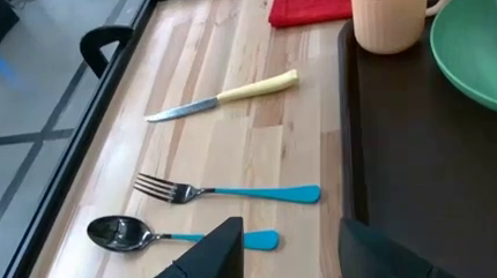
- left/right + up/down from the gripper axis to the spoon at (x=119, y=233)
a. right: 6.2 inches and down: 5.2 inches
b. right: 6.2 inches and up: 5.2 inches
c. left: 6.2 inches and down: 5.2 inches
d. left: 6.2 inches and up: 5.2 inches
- c.
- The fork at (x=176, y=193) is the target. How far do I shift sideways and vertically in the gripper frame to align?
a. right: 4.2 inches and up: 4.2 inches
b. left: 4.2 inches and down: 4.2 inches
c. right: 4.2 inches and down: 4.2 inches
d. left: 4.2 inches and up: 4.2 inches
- b.
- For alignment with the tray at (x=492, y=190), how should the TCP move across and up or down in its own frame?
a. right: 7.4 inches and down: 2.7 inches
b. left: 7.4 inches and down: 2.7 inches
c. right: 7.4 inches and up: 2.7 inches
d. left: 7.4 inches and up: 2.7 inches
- a.
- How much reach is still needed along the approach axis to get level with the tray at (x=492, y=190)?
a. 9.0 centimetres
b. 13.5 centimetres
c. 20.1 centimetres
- c.
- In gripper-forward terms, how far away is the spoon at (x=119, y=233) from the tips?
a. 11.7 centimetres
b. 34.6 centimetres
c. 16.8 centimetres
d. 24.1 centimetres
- d.
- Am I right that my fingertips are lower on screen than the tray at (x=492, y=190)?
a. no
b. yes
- b.
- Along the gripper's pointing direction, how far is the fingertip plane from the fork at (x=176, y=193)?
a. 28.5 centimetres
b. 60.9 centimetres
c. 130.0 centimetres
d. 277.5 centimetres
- a.
